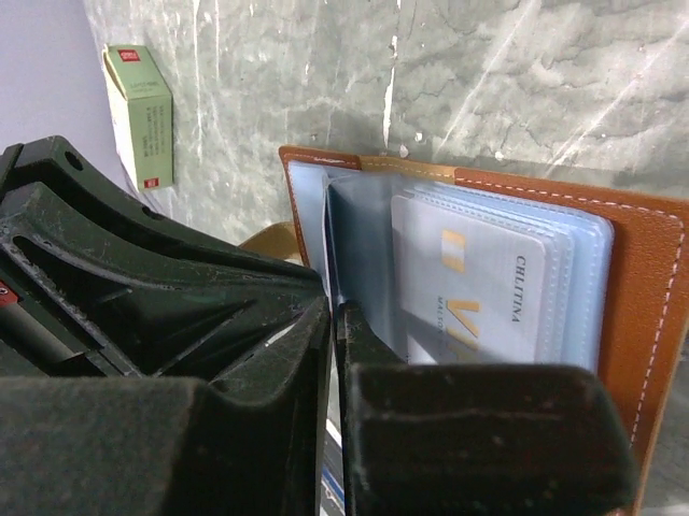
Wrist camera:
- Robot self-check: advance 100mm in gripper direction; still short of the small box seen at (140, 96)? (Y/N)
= Y.
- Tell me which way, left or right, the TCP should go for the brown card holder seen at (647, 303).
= right
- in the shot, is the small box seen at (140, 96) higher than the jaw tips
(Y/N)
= Y.
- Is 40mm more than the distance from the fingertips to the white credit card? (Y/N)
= N.
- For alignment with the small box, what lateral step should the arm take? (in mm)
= left 150
